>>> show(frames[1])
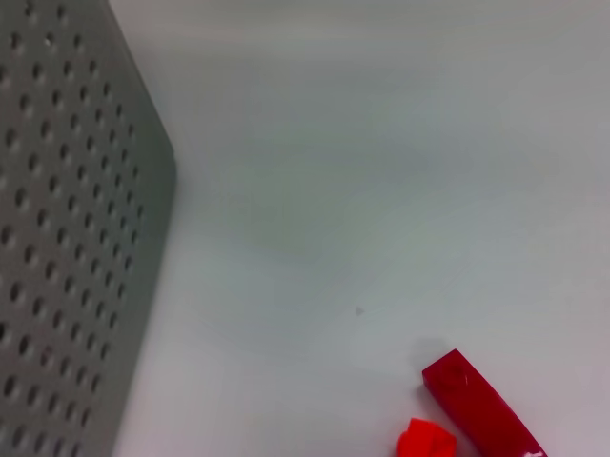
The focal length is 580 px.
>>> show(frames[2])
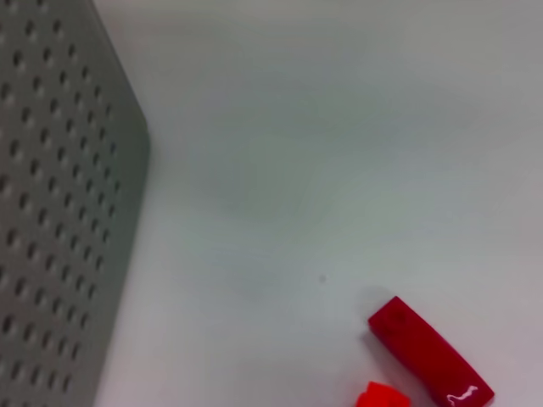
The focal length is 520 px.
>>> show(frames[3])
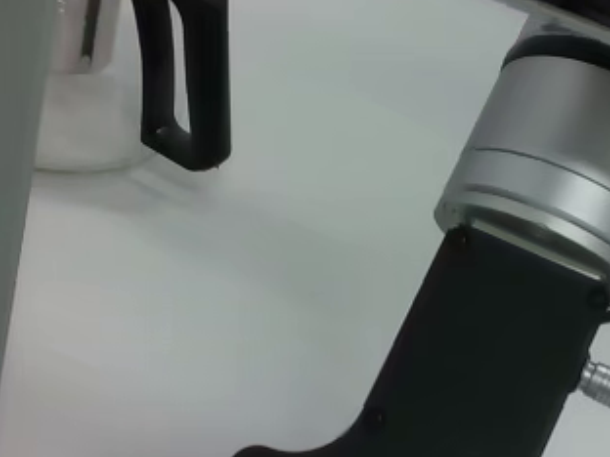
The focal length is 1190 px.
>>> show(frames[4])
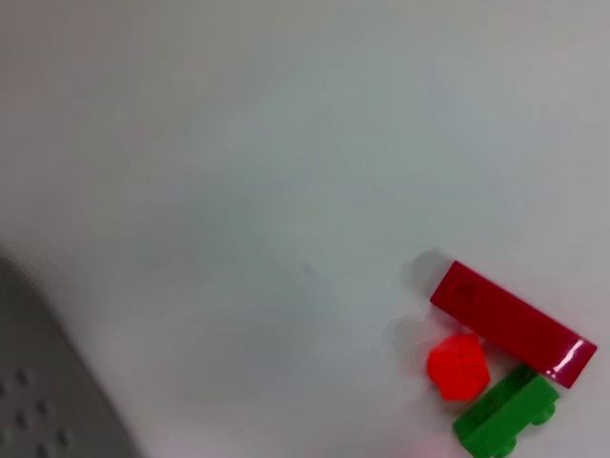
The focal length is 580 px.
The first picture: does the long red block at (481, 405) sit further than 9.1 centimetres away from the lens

yes

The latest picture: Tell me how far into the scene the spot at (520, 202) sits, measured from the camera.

about 18.4 centimetres

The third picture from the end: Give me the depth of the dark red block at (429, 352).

about 18.8 centimetres

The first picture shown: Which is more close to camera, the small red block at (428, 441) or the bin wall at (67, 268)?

the bin wall

